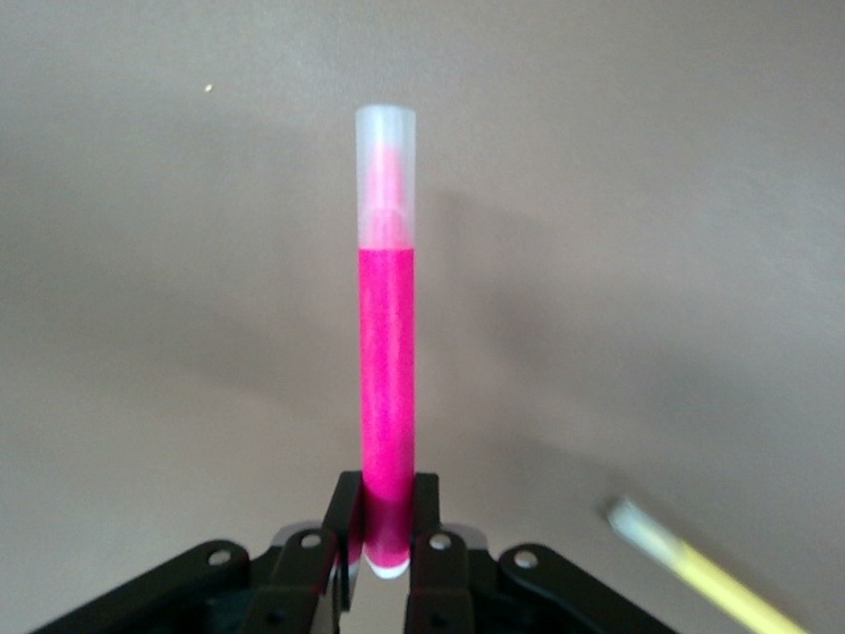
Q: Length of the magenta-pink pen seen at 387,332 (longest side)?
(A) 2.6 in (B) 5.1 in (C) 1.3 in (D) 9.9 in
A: B
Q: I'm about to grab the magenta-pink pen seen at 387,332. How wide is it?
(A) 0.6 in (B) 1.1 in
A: A
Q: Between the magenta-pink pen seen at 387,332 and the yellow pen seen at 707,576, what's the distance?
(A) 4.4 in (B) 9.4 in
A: B
